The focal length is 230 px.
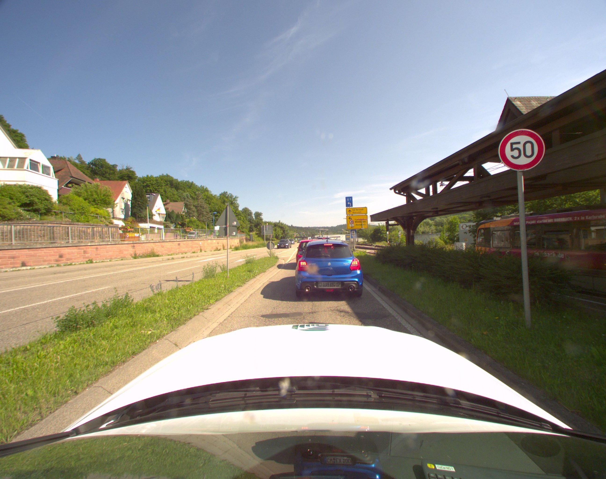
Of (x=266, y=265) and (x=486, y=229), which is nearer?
(x=266, y=265)

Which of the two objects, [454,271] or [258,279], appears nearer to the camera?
[454,271]

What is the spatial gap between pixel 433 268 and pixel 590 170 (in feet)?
12.8

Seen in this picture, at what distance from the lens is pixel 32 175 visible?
22902 mm

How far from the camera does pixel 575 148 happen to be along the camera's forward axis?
3.78 meters

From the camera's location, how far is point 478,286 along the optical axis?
531cm

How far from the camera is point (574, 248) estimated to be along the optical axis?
39.8 ft

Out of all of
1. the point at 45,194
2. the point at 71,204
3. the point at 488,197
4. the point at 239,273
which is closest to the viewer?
the point at 488,197

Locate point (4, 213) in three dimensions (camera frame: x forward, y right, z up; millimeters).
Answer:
(15384, -20572, 1651)

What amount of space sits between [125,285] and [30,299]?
2092 millimetres

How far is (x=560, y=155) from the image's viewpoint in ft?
13.1

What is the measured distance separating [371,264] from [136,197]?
195 feet

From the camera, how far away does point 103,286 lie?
7678mm

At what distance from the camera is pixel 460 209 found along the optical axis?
10579 mm

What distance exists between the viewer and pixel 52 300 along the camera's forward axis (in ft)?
19.4

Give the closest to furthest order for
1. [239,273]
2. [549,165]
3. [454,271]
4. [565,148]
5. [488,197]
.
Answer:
[565,148]
[549,165]
[454,271]
[488,197]
[239,273]

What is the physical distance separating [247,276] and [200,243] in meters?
20.0

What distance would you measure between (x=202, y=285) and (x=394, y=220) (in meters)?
10.7

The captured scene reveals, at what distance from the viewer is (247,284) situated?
699 centimetres

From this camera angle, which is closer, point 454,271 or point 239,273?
point 454,271

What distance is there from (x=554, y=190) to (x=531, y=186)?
824mm

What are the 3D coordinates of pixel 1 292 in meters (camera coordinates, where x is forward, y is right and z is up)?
(7.02, -9.46, -1.66)

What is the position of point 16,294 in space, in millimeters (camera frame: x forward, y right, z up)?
(6669, -8548, -1625)
